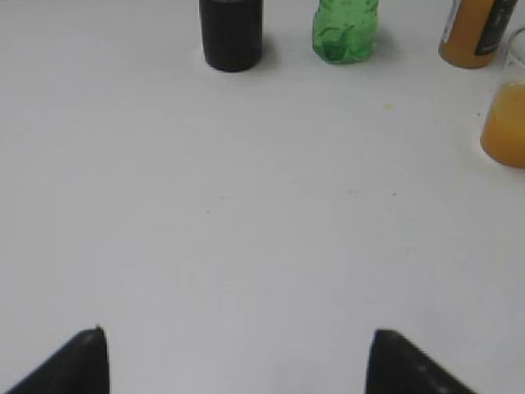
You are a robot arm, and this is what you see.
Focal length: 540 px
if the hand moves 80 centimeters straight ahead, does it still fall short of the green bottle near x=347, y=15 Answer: no
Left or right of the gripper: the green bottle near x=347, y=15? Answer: Right!
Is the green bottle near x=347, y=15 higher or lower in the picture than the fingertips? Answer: In the picture, the green bottle near x=347, y=15 appears higher than the fingertips.
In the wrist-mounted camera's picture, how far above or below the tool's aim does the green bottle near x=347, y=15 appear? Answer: It's 7.1 centimeters up.
